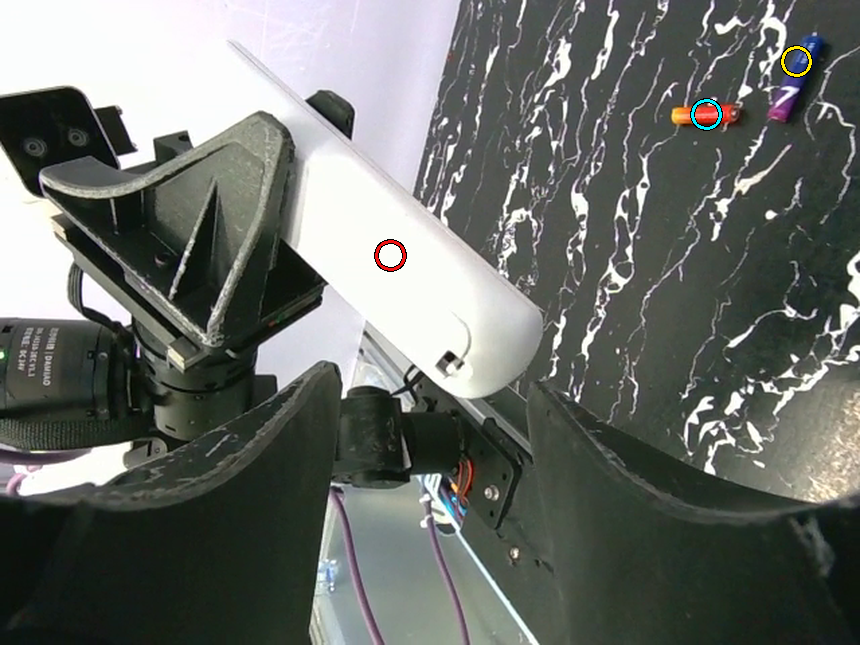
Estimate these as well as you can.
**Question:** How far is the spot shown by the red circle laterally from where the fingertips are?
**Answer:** left: 11 millimetres

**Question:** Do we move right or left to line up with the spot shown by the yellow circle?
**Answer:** right

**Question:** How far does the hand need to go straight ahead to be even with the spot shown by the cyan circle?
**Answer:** approx. 234 millimetres

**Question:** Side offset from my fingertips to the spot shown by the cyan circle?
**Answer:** right: 174 millimetres

